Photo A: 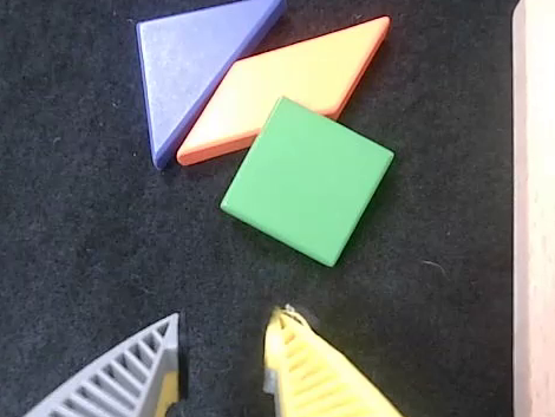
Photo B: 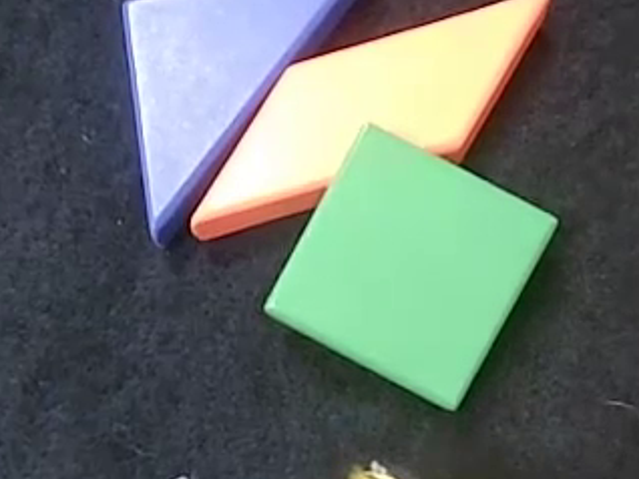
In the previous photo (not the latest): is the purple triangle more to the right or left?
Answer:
Left.
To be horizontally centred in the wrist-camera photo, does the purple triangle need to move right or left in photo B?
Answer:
Right.
